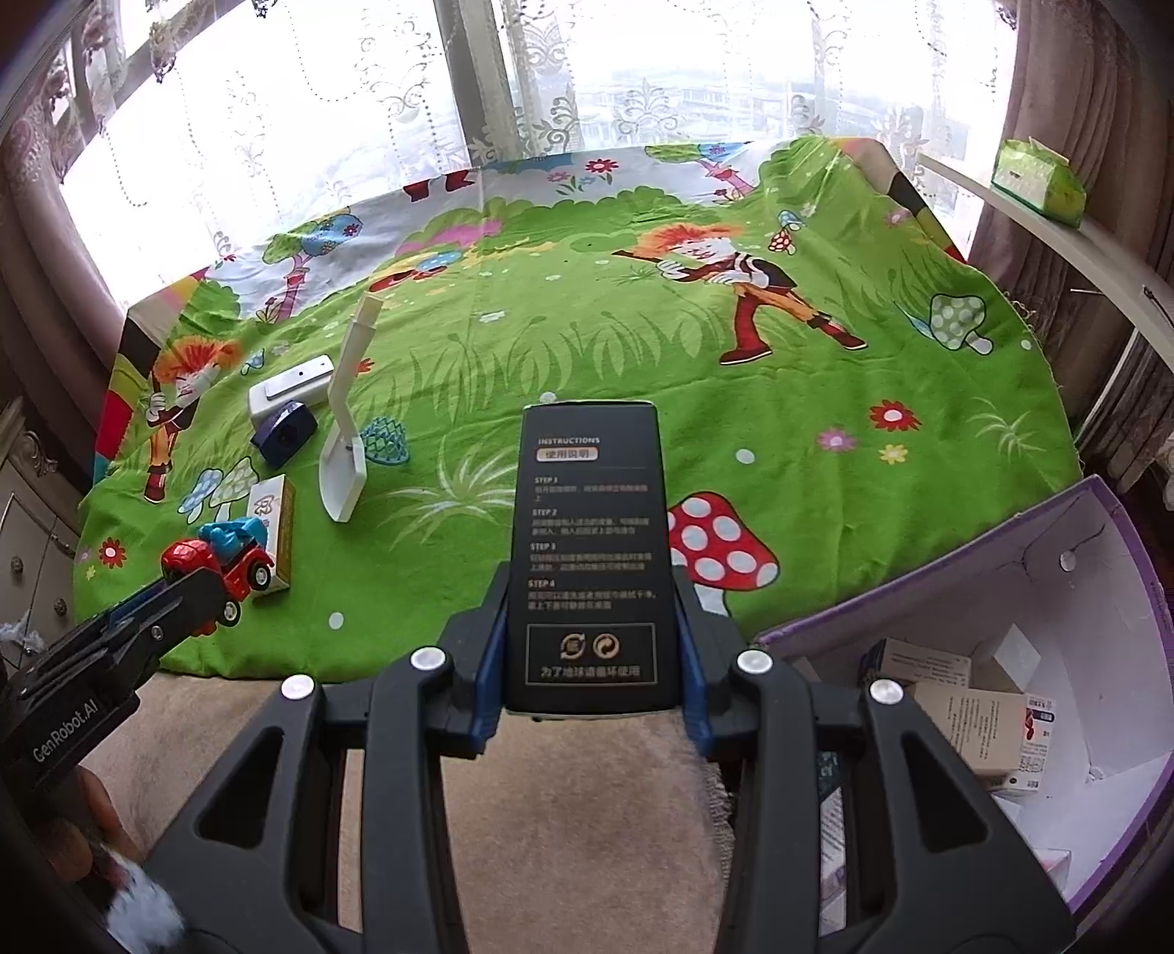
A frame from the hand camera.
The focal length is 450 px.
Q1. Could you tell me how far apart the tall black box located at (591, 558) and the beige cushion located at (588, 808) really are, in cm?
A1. Approximately 8.8 cm.

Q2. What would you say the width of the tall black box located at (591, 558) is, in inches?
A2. Approximately 1.5 in.

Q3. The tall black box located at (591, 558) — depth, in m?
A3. Approximately 0.101 m.

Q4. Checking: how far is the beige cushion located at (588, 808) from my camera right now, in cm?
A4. Approximately 11.0 cm.

